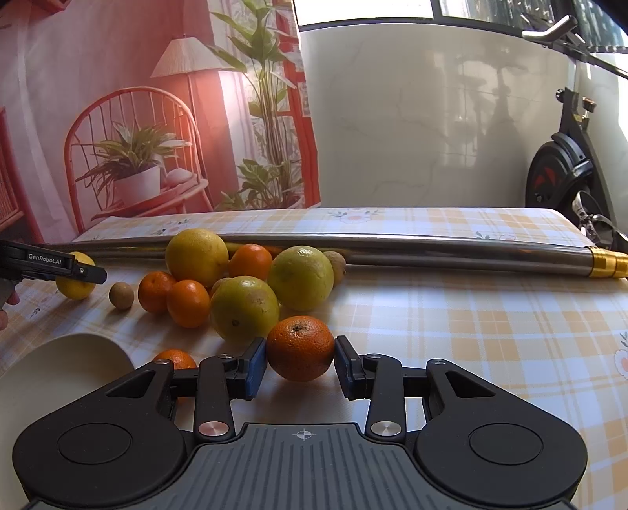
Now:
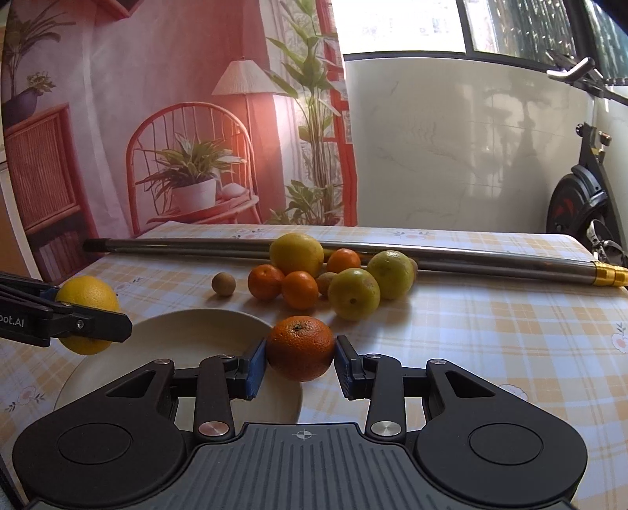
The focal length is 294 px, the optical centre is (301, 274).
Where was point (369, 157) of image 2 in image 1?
[331, 129]
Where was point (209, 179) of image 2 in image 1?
[152, 166]
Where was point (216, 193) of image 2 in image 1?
[161, 181]
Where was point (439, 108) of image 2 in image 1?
[404, 75]
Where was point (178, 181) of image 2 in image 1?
[119, 173]
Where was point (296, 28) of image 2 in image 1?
[243, 0]
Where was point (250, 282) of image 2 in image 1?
[139, 294]
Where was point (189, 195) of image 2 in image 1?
[132, 186]
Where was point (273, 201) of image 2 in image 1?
[224, 183]
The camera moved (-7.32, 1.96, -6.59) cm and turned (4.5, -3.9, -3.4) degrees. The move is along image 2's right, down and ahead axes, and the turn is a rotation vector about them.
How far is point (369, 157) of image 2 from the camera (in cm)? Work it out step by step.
Match in image 1: (331, 129)
Lens distortion: too large to triangulate
Estimated depth ≈ 126.3 cm
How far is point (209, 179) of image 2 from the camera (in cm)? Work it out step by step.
Match in image 1: (152, 166)
Lens distortion: too large to triangulate
Estimated depth ≈ 81.6 cm
